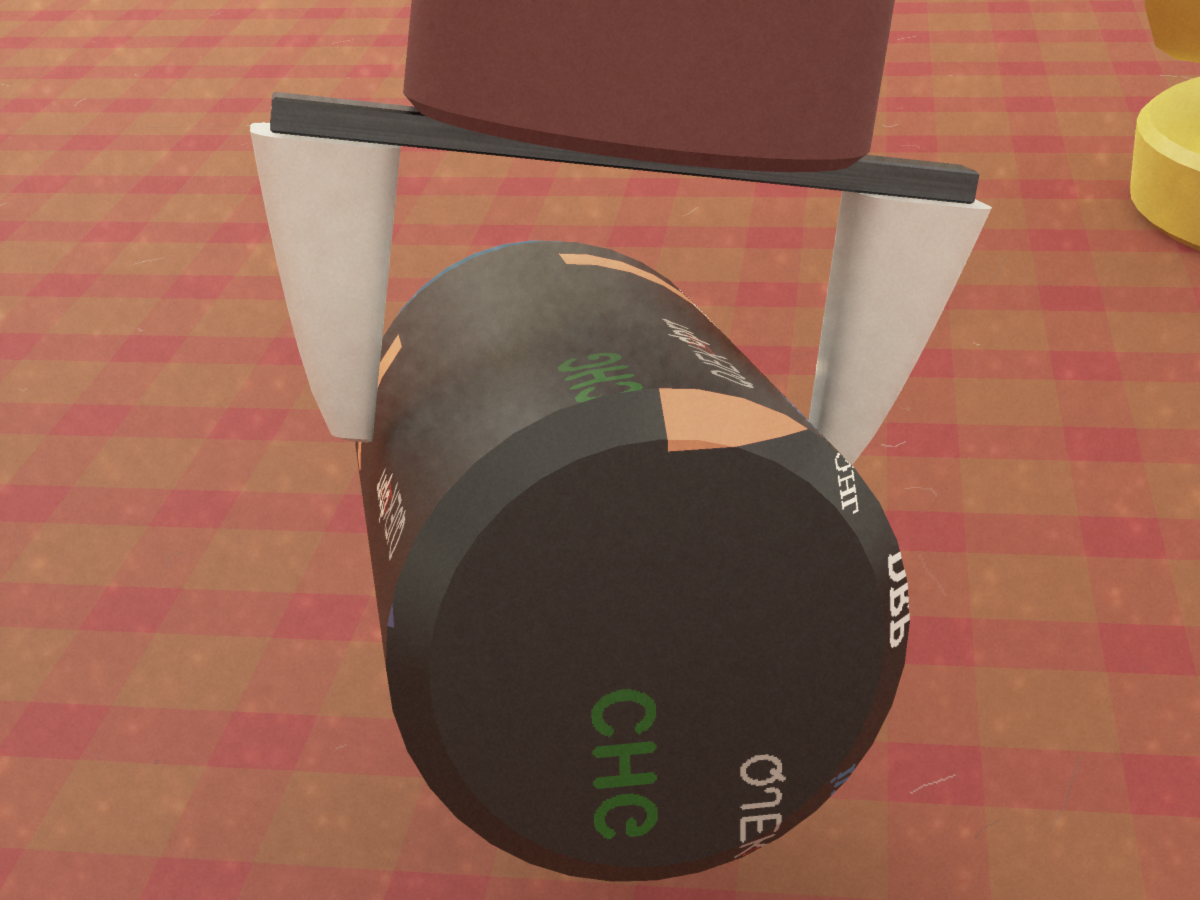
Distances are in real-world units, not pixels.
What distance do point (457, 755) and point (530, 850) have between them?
2.2 cm

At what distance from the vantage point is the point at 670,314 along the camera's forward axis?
1.058 ft

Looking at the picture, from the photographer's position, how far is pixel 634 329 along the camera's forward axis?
0.995 feet

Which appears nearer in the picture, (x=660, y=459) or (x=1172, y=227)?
(x=660, y=459)

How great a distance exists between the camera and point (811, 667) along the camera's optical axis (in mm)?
278

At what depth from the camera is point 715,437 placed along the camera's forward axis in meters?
0.265

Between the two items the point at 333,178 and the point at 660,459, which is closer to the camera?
the point at 660,459

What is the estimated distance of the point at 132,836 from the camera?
0.404 meters

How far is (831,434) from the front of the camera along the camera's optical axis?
1.110ft

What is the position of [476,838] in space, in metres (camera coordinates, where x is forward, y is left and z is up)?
(0.398, 0.027, -0.084)

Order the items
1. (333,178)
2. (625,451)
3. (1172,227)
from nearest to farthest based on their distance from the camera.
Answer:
(625,451) < (333,178) < (1172,227)

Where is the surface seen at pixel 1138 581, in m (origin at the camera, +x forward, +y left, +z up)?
(0.473, -0.139, -0.034)

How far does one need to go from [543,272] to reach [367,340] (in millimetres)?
45

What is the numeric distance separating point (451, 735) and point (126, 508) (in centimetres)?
28.5

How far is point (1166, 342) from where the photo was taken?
0.594 metres

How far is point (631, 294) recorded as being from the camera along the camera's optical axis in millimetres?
332

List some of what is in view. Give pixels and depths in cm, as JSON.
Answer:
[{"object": "jar", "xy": [617, 571], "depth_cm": 26.8}]

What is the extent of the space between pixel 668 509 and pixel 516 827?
55mm
